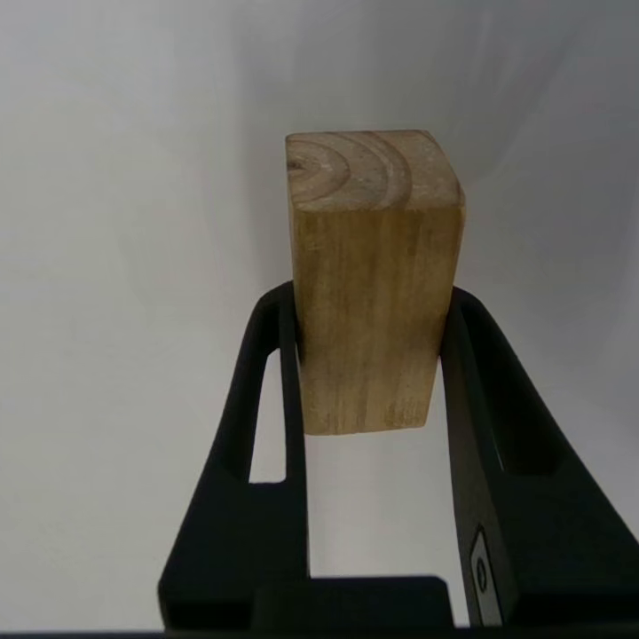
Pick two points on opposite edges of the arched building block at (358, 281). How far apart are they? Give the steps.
True size ≈ 2.9 cm
Opposite edges: (294, 285), (454, 276)
Apparent size = √((454 - 294)² + (285 - 276)²) = 160 px
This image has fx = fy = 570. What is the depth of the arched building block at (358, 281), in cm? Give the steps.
Depth = focal length × true size / apparent size = 570 × 2.9 / 160 = 10.3 cm
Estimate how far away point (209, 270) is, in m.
0.151
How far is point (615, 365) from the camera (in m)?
0.156
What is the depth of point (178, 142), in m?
0.131
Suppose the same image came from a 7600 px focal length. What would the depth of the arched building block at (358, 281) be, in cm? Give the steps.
Depth = focal length × true size / apparent size = 7600 × 2.9 / 160 = 137.8 cm
